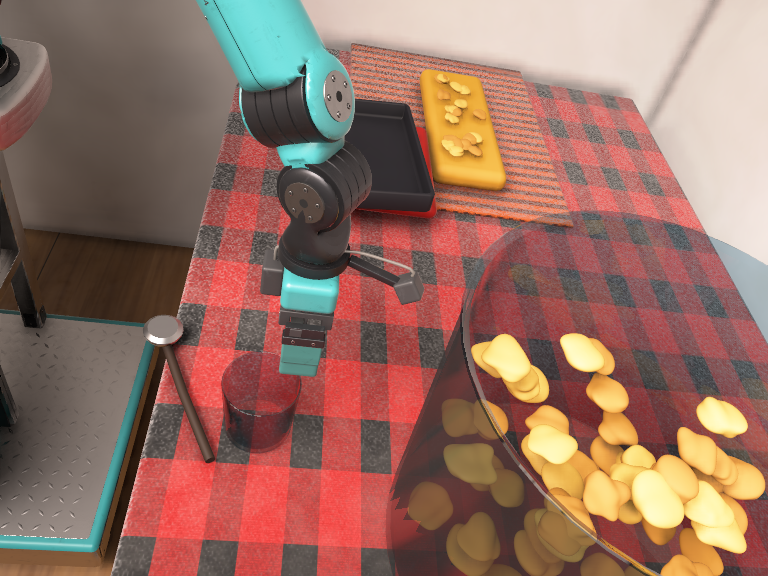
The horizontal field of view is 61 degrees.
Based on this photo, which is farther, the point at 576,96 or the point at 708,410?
the point at 576,96

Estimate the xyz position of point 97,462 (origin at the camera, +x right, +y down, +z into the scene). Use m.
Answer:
(-0.583, 0.355, 1.334)

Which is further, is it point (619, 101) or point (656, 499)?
point (619, 101)

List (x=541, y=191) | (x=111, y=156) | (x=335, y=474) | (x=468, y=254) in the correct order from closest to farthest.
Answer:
(x=335, y=474), (x=468, y=254), (x=541, y=191), (x=111, y=156)

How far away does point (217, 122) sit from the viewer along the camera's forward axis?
168.6 centimetres

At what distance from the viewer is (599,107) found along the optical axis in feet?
5.14

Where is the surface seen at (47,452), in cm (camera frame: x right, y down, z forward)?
(-68.2, 33.4, 132.9)

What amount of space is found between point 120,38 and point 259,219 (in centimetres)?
76.9

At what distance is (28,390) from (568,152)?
126.8 centimetres

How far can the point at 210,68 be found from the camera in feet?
5.18

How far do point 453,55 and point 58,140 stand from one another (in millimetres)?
1041

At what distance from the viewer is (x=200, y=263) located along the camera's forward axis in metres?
0.97

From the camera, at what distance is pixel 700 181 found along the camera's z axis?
4.826 ft

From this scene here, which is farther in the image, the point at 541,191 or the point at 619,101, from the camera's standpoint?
the point at 619,101

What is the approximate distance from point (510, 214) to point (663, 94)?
761mm

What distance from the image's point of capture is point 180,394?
31.60 inches

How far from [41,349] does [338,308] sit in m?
0.89

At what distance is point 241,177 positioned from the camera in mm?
1132

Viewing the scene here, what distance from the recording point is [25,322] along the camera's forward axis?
1508 mm

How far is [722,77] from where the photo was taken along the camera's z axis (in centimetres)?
143.5

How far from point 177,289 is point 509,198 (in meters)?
1.06

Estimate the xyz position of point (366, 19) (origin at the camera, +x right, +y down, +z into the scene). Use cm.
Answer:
(-4.0, -61.6, 150.4)

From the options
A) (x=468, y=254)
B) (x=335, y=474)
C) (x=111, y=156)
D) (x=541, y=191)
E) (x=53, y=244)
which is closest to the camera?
(x=335, y=474)
